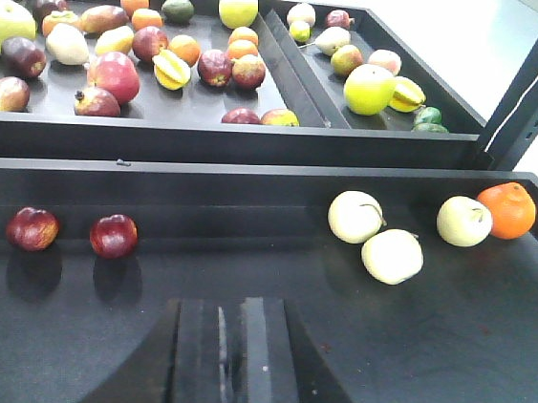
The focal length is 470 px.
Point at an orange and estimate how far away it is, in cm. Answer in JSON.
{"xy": [511, 205], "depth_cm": 76.6}
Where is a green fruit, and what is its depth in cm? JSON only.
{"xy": [428, 115], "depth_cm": 100.9}
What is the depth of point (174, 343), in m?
0.099
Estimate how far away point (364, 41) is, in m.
1.382
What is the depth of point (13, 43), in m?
0.899
